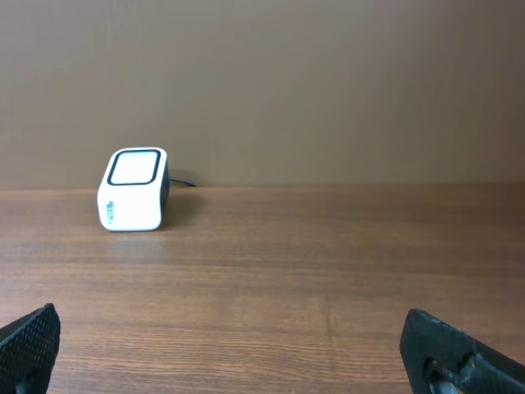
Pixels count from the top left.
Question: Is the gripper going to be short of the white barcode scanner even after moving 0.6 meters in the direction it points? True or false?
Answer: false

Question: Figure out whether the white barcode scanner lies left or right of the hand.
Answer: left

